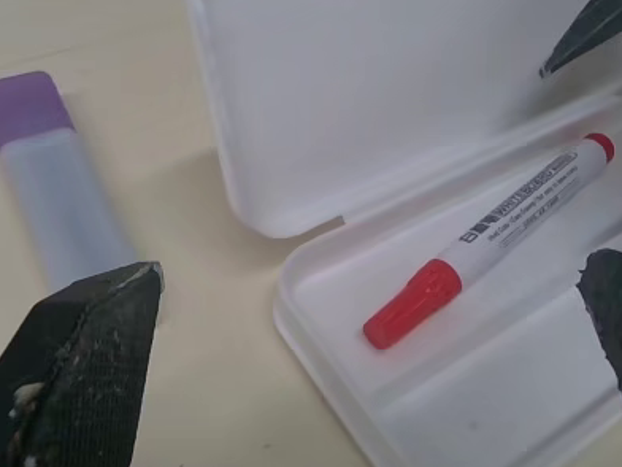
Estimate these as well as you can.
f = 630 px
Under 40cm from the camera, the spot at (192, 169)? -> Yes.
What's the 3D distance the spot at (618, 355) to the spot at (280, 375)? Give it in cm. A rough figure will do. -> Approximately 11cm.
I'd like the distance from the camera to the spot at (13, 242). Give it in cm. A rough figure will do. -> I'd say 21cm.
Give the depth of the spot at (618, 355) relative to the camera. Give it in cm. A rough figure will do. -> The camera is 9cm from the spot at (618, 355).
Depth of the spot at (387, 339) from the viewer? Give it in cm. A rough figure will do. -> About 19cm from the camera.
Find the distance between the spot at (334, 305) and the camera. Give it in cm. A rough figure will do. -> The spot at (334, 305) sits about 20cm away.
